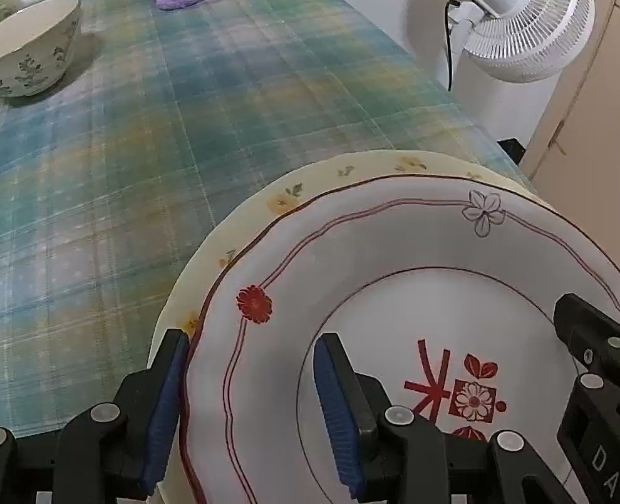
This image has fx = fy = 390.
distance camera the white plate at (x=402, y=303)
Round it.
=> 15 cm
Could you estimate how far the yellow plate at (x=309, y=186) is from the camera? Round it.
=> 16 cm
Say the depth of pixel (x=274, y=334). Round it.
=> 13 cm
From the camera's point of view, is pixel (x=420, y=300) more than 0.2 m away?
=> No
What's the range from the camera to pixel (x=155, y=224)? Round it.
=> 20 cm
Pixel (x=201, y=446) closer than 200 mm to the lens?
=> Yes
